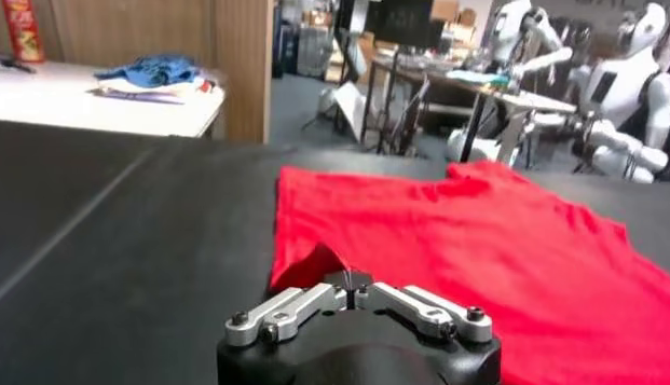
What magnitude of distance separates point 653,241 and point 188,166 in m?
0.72

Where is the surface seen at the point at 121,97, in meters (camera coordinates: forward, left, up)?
(0.825, 0.503, 0.223)

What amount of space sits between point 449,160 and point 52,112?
2946mm

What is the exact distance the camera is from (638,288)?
41.1 cm

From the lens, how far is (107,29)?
3.910 ft

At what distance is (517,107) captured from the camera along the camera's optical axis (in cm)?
158.8

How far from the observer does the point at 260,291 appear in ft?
1.07

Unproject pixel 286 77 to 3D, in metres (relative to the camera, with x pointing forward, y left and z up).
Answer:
(5.842, 0.801, 1.903)

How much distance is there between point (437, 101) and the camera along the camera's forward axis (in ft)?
13.19

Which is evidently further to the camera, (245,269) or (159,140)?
(159,140)

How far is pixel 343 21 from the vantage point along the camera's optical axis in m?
2.88

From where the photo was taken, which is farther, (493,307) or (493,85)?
(493,85)

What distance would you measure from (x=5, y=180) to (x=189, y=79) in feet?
1.74

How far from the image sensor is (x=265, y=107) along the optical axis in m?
1.05

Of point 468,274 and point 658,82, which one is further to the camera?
point 658,82

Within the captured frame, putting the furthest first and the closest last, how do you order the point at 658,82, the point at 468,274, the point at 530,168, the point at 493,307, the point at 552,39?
the point at 530,168, the point at 552,39, the point at 658,82, the point at 468,274, the point at 493,307

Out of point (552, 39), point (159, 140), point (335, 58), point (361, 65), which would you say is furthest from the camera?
point (335, 58)

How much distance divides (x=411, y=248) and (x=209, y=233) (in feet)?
0.77

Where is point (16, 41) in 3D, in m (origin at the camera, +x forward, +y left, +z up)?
(0.993, 0.901, 0.427)

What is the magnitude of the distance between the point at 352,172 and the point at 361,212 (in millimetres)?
152

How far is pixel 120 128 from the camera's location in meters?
0.66

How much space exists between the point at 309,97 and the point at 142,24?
3.58 metres

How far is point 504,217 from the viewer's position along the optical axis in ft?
1.71
